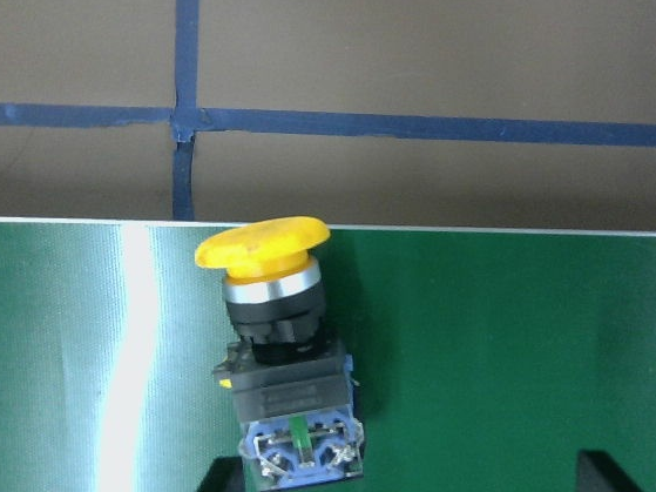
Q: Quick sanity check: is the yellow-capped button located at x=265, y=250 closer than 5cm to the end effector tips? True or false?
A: false
